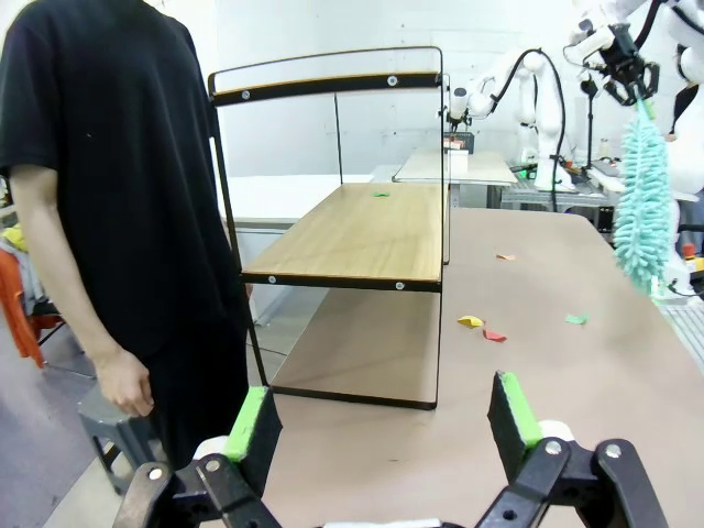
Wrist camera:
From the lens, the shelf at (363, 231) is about 47.6 cm away.
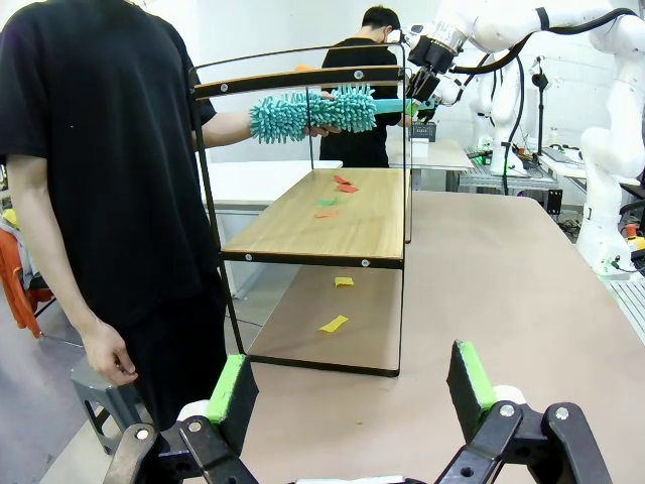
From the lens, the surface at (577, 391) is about 35.2 cm away.
